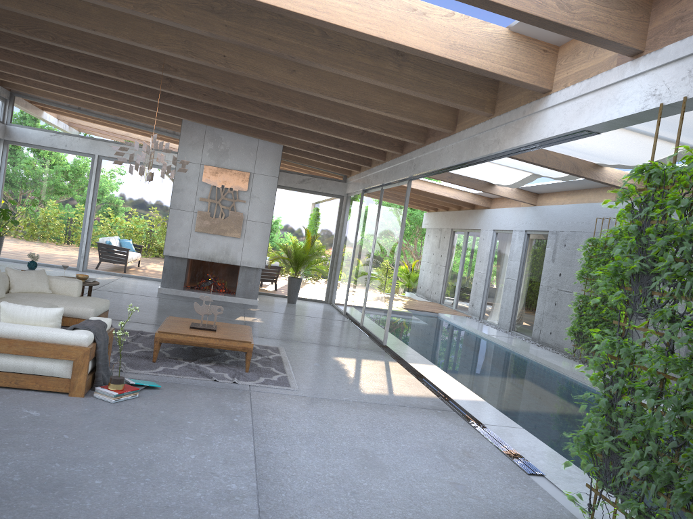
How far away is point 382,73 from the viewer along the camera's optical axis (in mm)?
6024

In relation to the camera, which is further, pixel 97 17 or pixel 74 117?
pixel 74 117

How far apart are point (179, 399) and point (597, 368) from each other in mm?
3442

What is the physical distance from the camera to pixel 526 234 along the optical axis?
47.2ft

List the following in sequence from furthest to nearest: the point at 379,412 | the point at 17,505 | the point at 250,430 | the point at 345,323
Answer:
1. the point at 345,323
2. the point at 379,412
3. the point at 250,430
4. the point at 17,505

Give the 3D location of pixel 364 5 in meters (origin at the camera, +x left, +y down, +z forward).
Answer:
(-0.14, -2.02, 4.78)

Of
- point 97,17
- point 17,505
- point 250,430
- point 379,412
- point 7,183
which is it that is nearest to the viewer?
point 17,505

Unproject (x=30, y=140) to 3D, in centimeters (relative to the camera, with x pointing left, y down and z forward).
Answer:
(704, -266, 1337)

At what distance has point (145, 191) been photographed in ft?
45.7

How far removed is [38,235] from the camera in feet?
44.5

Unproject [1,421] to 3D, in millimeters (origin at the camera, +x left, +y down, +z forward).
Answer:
(2404, 1130, 4185)

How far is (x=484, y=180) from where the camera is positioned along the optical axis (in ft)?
44.7

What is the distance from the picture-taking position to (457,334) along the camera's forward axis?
43.2 ft

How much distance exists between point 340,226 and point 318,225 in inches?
20.9

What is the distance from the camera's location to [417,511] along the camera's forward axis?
3.76 meters

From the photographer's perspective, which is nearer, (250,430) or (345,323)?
(250,430)

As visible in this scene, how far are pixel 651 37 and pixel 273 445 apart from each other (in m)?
3.86

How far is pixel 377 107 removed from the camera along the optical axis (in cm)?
723

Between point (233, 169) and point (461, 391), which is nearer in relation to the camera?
point (461, 391)

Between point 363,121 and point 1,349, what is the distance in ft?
17.6

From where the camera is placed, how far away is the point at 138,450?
404cm

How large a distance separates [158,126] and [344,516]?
11566mm

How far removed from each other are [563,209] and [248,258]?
6.75 metres
